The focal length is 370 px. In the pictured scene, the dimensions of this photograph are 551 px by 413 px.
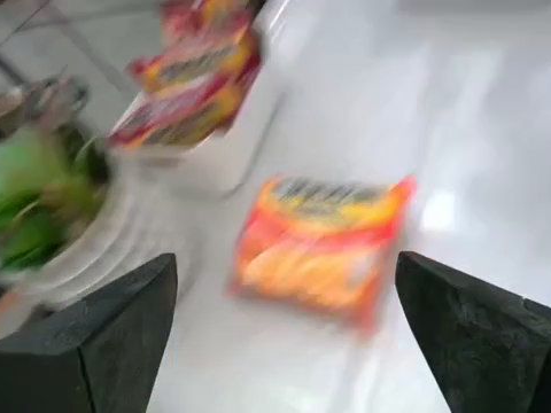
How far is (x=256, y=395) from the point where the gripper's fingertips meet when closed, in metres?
0.201

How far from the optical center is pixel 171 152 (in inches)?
13.59

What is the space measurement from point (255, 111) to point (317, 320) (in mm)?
228

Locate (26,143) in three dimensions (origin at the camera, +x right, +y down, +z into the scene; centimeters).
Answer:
(-17.3, -4.4, 24.8)

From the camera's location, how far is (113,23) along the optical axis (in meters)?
3.270

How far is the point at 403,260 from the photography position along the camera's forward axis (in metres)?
0.106

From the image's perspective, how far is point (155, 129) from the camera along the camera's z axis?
0.352 meters

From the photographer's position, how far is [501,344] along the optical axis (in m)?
0.070

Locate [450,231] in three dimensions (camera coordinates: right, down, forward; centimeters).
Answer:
(13.5, 1.9, 29.5)

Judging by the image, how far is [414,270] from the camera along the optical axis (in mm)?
99

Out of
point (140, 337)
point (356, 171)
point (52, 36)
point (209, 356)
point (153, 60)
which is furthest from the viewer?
point (52, 36)

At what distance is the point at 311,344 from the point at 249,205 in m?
0.155

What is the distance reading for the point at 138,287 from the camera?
7.9 cm

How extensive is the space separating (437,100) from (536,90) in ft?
0.262

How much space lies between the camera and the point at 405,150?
354mm

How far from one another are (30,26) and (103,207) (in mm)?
4941

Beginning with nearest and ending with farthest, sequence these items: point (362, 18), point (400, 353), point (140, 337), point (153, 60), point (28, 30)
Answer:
point (140, 337)
point (400, 353)
point (153, 60)
point (362, 18)
point (28, 30)

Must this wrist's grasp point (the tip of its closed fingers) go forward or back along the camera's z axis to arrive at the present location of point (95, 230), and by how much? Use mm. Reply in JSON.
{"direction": "forward", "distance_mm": 139}

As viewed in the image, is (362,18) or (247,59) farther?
(362,18)

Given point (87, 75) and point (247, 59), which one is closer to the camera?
point (247, 59)

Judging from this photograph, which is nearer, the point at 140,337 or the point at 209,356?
the point at 140,337

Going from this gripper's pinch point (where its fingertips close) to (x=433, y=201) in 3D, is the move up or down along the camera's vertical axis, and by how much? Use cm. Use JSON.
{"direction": "up", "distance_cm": 2.4}

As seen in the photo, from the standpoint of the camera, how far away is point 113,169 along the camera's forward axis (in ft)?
0.910

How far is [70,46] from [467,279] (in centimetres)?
397.1

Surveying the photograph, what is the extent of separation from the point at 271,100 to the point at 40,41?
4271 millimetres

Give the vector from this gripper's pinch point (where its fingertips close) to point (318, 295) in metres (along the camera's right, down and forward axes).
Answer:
(0.026, 0.043, 0.156)

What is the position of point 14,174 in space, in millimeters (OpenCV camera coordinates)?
(-174, -21, 236)
